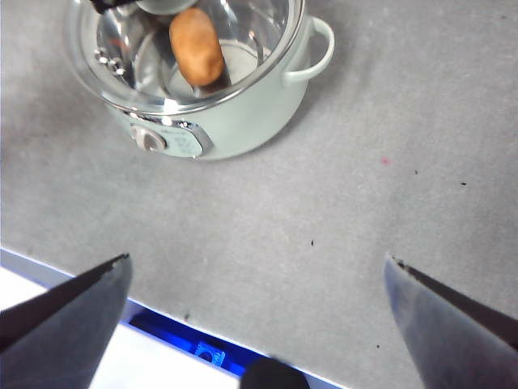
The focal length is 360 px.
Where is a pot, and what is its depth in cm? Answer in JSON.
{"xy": [235, 121], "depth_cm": 37.6}
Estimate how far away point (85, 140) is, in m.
0.499
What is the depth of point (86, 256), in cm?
44.8
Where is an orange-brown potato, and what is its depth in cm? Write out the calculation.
Pixel: (196, 45)
Edge pixels: (174, 54), (217, 39)
Size in pixels = sqrt((217 - 174)^2 + (54 - 39)^2) = 46 px
Real size: about 4.9 cm
Depth = focal length * real size / size in pixels = 360 * 4.9 / 46 = 38.3 cm
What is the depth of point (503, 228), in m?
0.404
